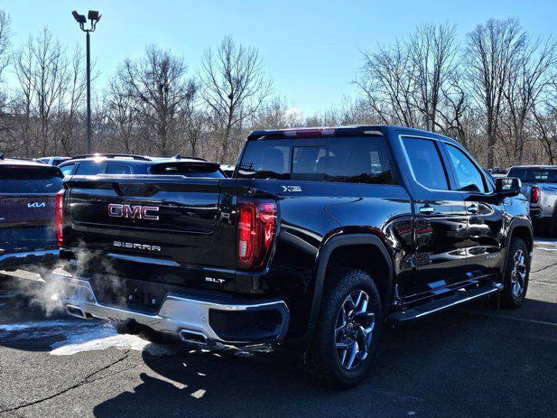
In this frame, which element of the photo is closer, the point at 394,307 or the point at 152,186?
the point at 152,186

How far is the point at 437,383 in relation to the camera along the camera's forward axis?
153 inches

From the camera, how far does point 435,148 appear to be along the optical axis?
5.00 meters

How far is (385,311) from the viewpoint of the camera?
4.13m

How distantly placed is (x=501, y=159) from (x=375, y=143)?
40.4 metres

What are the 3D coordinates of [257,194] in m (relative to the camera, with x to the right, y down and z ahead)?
(-0.12, -0.09, 3.06)

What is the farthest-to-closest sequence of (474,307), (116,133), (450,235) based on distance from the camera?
(116,133) > (474,307) > (450,235)

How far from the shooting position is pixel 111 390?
11.9 ft

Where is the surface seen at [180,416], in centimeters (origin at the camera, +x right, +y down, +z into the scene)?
(-62, 131, 324)

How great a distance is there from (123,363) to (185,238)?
154cm

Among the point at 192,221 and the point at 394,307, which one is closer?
the point at 192,221

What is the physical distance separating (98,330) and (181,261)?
2192 millimetres

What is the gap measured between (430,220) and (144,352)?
273 centimetres

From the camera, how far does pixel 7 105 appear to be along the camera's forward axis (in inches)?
947

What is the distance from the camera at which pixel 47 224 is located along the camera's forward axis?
6.53m

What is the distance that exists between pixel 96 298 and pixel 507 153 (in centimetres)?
4019

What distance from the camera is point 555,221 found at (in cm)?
1392

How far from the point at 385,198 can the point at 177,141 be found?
37.4 metres

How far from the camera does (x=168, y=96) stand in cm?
3774

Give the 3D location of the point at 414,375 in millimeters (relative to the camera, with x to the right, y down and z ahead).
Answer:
(1068, 1302, 4037)

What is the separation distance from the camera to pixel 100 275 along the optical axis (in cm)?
364

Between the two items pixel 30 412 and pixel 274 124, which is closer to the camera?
pixel 30 412

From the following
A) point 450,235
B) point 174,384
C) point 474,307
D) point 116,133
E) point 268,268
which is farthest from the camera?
point 116,133
